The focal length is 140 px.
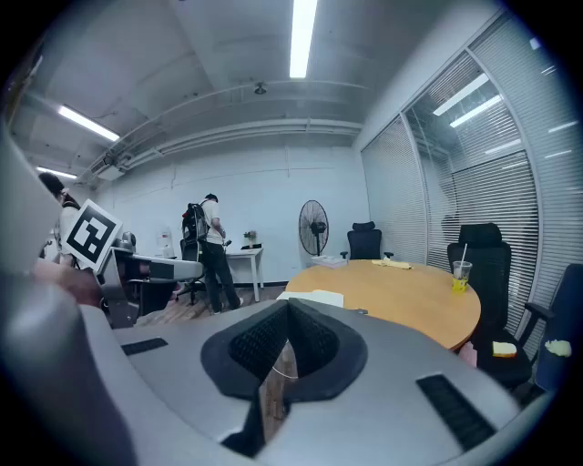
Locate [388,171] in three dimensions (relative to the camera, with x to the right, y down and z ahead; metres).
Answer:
(1.357, -0.801, 1.580)

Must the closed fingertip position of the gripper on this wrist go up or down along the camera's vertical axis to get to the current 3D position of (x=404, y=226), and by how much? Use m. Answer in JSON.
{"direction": "up", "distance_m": 0.093}

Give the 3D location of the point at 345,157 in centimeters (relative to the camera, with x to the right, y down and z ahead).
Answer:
(108.9, -140.6, 241.5)

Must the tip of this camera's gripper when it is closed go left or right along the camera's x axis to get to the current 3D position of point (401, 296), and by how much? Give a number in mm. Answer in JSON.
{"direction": "right", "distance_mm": 477}

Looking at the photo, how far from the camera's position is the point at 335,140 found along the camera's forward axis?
2443 millimetres

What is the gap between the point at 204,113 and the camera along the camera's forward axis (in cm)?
193.7

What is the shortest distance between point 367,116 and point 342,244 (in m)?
2.264

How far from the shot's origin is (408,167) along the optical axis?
4.013ft

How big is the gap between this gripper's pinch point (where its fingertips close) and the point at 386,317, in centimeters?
47.5

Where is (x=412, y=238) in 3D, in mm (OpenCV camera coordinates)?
(1411, 99, 1283)

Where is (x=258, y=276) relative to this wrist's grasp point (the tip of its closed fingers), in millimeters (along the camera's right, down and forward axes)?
(-569, 793, 2272)

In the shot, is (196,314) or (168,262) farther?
(196,314)

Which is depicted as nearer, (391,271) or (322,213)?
(391,271)

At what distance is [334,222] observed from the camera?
93.31 inches

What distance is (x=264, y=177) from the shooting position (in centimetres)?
239.5

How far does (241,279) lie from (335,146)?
10.364 feet

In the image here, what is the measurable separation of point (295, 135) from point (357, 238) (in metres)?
2.265

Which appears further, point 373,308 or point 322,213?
point 322,213

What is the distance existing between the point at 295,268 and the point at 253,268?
82.2cm

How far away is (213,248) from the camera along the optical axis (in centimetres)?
148.9

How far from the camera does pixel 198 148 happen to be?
7.765 ft

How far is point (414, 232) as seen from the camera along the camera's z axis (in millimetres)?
1242

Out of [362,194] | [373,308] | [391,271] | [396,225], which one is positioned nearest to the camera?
[373,308]

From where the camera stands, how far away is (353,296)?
0.533 m

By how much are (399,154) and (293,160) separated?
173.1cm

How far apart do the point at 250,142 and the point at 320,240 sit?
2.278 metres

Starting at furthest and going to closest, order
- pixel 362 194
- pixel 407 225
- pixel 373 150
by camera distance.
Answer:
pixel 362 194
pixel 373 150
pixel 407 225
